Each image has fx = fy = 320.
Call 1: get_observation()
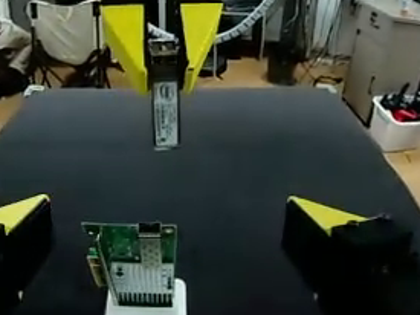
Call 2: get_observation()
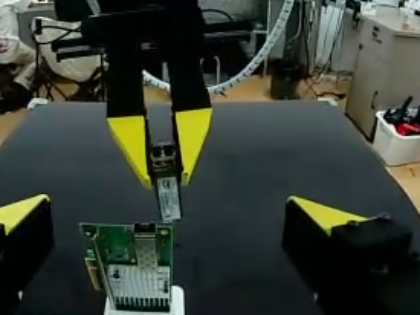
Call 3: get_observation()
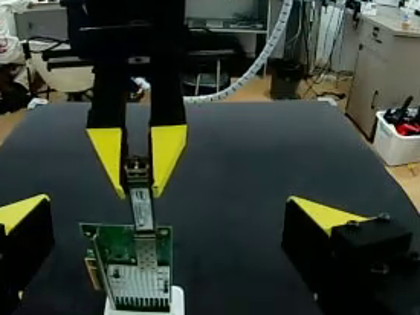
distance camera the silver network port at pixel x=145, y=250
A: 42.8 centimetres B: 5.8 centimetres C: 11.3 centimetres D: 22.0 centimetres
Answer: D: 22.0 centimetres
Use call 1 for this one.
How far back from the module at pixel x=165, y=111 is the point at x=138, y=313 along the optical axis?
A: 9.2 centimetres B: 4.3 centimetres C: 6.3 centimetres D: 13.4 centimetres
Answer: D: 13.4 centimetres
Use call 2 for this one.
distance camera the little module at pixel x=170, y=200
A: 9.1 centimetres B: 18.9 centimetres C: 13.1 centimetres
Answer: B: 18.9 centimetres
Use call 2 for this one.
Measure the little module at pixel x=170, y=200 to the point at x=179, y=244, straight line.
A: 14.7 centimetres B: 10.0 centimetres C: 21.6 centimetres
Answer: C: 21.6 centimetres
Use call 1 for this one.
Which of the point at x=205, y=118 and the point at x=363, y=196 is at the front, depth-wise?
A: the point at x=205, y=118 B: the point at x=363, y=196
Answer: B: the point at x=363, y=196
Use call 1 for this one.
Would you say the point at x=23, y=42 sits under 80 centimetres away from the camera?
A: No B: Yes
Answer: A: No
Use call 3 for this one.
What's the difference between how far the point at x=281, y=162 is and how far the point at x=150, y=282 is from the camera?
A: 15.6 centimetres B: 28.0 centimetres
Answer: B: 28.0 centimetres
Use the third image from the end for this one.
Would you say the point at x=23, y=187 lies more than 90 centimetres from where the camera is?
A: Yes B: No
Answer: B: No
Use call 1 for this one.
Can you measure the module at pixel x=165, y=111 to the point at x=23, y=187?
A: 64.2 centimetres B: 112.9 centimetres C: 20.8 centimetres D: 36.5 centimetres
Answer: D: 36.5 centimetres
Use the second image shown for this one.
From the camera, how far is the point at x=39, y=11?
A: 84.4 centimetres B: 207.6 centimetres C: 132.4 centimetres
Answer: B: 207.6 centimetres
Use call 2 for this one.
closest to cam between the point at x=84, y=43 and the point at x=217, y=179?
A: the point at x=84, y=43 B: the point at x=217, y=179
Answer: A: the point at x=84, y=43
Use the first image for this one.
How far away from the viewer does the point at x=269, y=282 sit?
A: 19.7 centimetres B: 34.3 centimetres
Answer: B: 34.3 centimetres
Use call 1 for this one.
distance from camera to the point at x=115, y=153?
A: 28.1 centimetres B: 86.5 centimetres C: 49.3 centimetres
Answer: C: 49.3 centimetres
